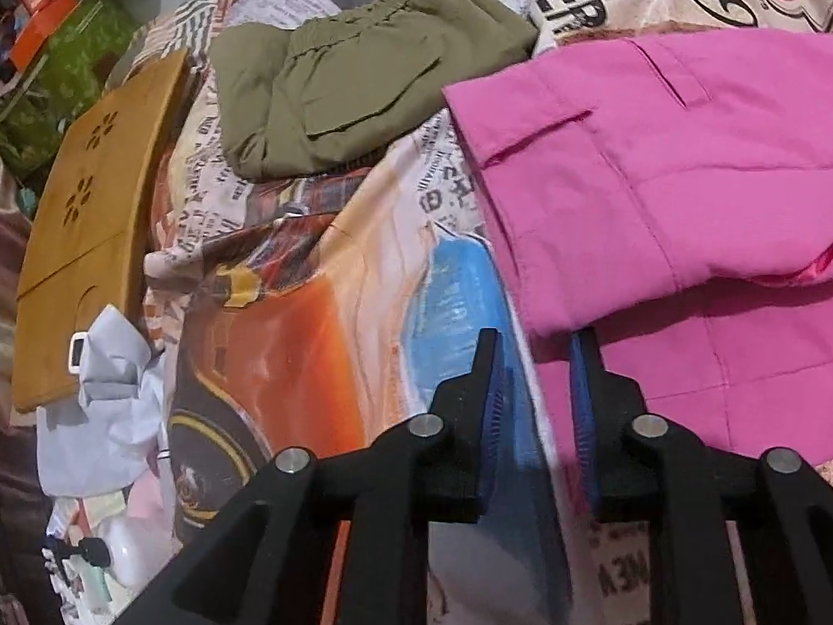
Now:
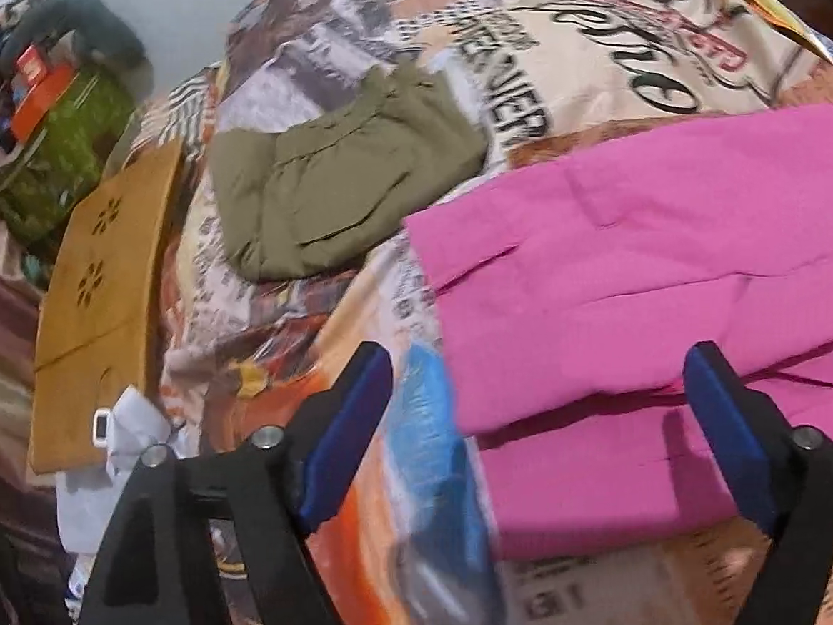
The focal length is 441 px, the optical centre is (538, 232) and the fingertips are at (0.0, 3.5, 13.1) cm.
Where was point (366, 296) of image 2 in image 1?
[382, 192]
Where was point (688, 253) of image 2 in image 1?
[784, 141]
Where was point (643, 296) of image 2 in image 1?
[748, 175]
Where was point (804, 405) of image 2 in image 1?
out of view
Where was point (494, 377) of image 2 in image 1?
[570, 263]
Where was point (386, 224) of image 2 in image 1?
[410, 116]
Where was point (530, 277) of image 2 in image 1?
[609, 149]
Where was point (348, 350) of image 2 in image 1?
[359, 253]
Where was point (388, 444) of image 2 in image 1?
[407, 358]
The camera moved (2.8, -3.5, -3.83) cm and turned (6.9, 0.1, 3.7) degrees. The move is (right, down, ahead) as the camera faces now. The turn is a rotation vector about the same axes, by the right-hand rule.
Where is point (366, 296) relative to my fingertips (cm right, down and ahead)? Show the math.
In image 1: (382, 192)
Lens distortion: too large to triangulate
Depth ≈ 30.8 cm
Right of the camera ≈ -12.8 cm
Down from the camera ≈ 4.7 cm
Offset = (right, down, depth) − fingertips = (-12.8, 4.7, 30.8) − (0.0, 3.5, 13.1) = (-12.8, 1.2, 17.7) cm
Would the fingertips close on that exact spot? no
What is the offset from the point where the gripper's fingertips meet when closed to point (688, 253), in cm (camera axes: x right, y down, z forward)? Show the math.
In image 1: (784, 141)
Lens distortion: too large to triangulate
Depth ≈ 21.5 cm
Right of the camera ≈ 7.6 cm
Down from the camera ≈ 1.1 cm
Offset = (right, down, depth) − fingertips = (7.6, 1.1, 21.5) − (0.0, 3.5, 13.1) = (7.6, -2.4, 8.4) cm
Would the fingertips close on that exact spot? no
